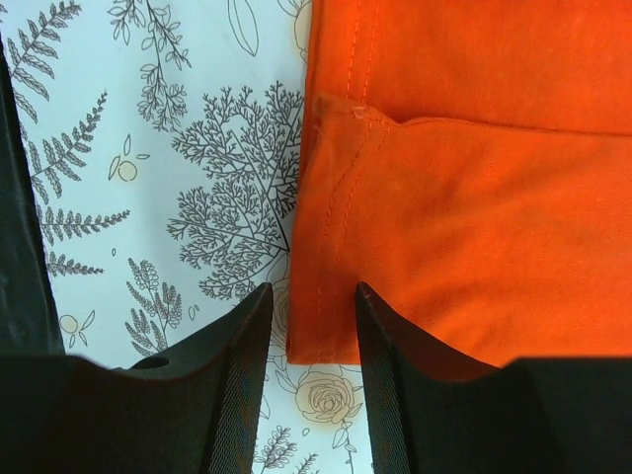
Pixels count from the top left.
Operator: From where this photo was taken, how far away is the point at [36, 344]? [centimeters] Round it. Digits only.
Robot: 17
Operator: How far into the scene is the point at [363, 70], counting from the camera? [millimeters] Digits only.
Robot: 131
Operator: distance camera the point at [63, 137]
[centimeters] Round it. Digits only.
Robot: 14
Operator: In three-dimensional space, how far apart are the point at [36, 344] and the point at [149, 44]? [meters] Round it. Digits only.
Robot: 0.13
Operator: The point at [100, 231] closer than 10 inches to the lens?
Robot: yep
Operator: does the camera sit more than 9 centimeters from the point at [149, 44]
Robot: yep
